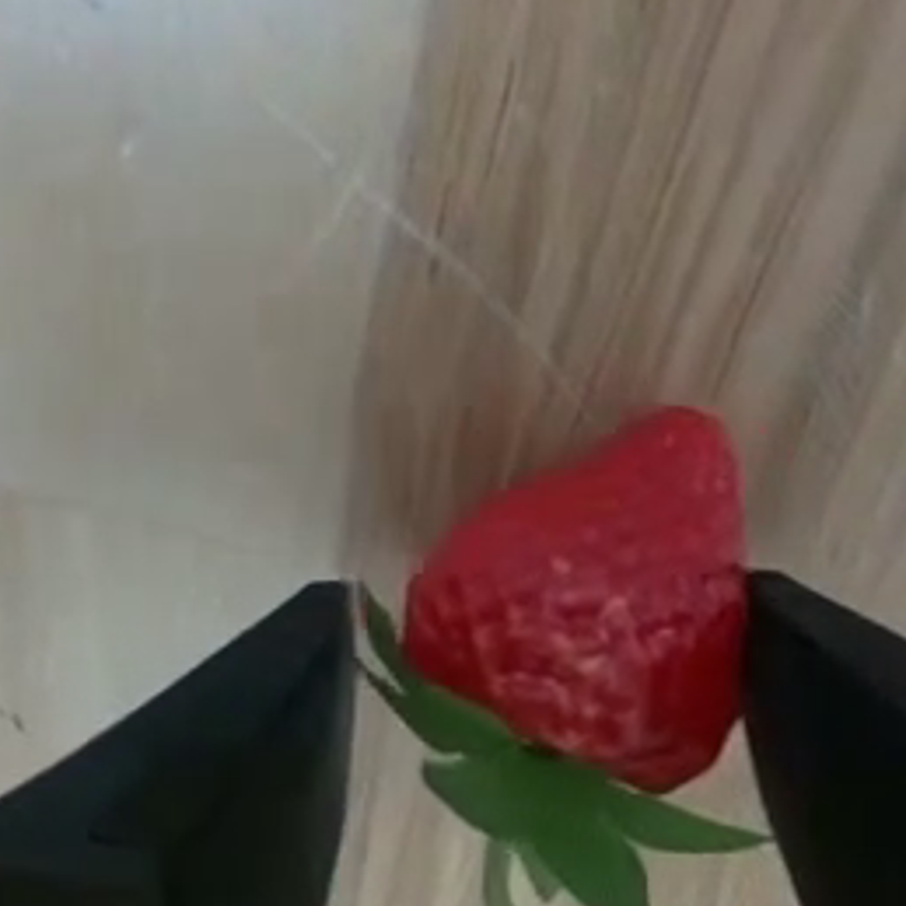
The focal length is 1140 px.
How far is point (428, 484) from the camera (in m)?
0.113
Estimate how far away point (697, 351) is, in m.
0.106
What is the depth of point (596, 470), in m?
0.103
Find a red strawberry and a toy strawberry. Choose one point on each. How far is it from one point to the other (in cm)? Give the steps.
Red strawberry: at (575, 592), depth ≈ 9.6 cm
Toy strawberry: at (557, 680), depth ≈ 9.6 cm
Offset in the image plane ≈ 0.8 cm
Depth offset = 9.6 − 9.6 = 0.0 cm
Distance = √(offset in the image plane² + depth offset²) = √(0.8² + 0.0²) = 0.8 cm
